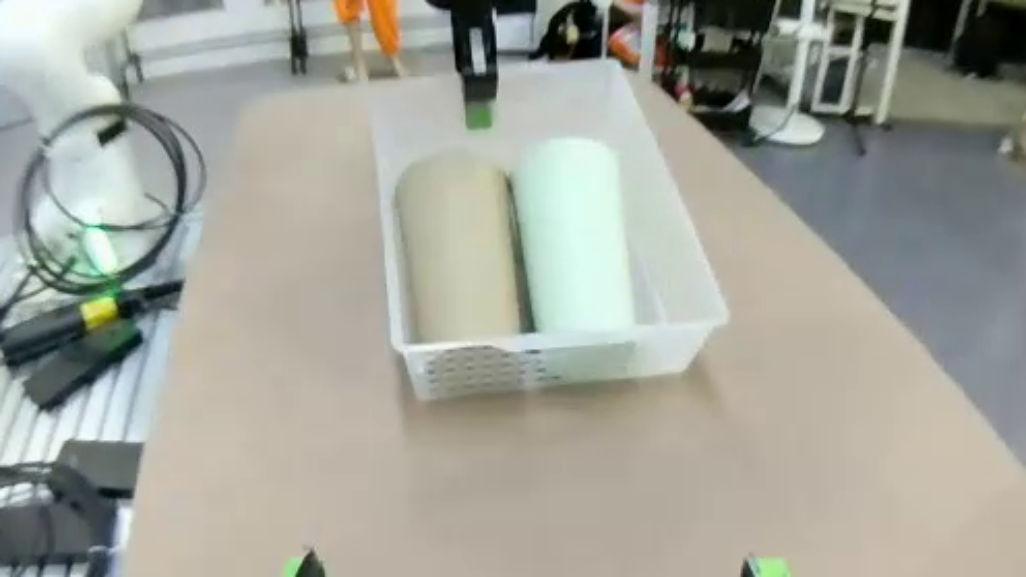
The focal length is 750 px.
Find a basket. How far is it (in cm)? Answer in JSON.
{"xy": [567, 98], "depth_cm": 62.4}
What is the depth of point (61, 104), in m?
0.723
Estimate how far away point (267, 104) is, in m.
0.967
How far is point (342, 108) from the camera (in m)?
0.947
